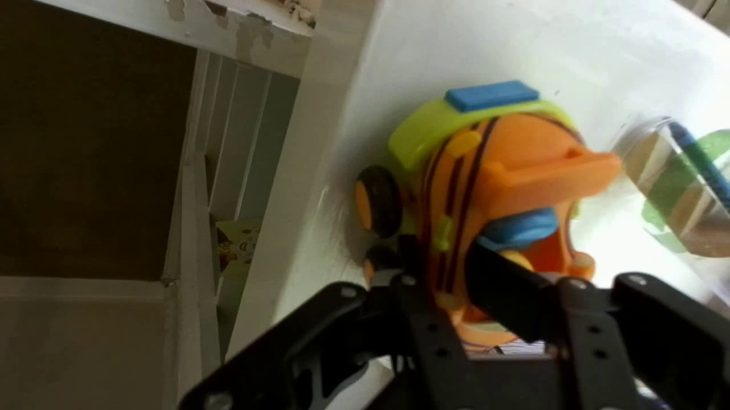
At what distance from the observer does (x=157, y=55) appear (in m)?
1.058

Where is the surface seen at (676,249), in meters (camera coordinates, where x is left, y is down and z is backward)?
(-0.156, 0.021, -0.211)

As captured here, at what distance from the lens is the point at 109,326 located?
1.247 meters

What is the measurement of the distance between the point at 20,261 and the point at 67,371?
1.273ft

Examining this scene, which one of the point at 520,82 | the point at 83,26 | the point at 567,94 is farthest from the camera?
the point at 83,26

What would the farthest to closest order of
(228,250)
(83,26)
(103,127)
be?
(103,127) → (83,26) → (228,250)

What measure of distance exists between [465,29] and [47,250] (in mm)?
1470

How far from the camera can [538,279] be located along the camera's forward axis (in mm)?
127

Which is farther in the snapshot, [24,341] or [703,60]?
[24,341]

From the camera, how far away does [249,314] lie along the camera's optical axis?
0.800 ft

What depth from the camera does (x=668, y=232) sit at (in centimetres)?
20.7

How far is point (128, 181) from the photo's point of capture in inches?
47.21

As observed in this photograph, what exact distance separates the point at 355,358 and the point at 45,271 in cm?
151.8

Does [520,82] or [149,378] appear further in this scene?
[149,378]

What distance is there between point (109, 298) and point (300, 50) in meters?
1.376

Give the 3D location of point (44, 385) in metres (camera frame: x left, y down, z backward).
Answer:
(0.803, 0.441, -1.041)

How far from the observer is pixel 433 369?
3.24 inches

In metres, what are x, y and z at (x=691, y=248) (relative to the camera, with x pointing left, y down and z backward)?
(-0.159, 0.020, -0.205)

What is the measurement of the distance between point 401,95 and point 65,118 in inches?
47.21

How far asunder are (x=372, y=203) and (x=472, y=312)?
0.054 metres

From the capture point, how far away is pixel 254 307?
0.781ft

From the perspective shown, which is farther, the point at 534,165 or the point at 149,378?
the point at 149,378

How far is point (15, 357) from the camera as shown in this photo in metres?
1.078
